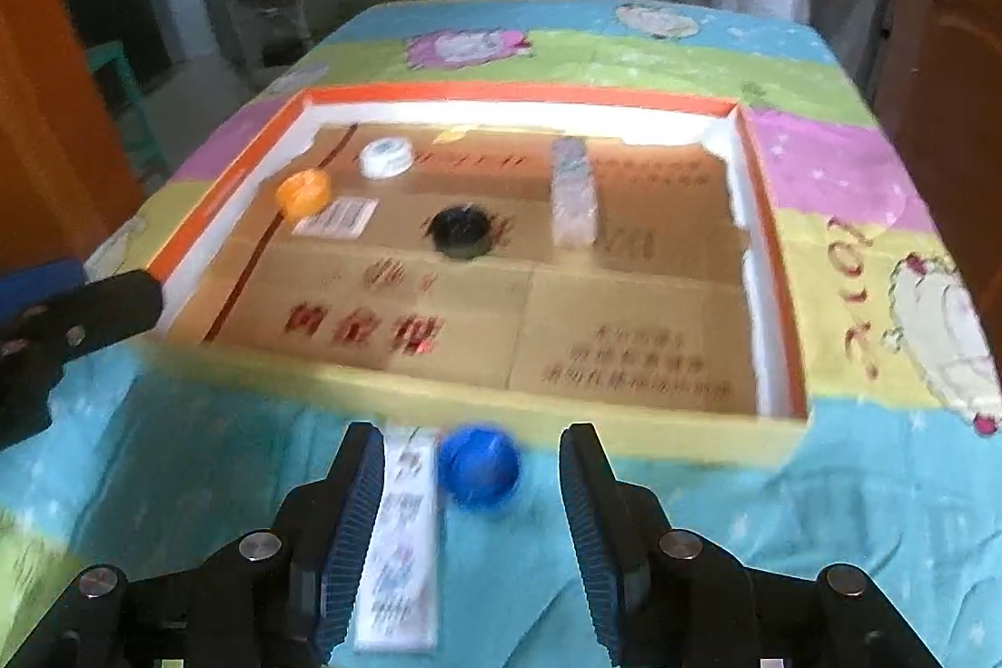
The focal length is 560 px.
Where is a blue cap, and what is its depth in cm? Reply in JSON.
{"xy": [479, 465], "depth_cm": 18.8}
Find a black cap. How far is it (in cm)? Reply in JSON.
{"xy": [459, 228], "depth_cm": 26.9}
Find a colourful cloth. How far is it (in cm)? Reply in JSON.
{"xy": [895, 488], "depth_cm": 16.6}
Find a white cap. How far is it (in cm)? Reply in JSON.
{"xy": [385, 158], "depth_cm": 32.4}
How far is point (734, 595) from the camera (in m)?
0.063
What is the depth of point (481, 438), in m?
0.192
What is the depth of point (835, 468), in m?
0.177
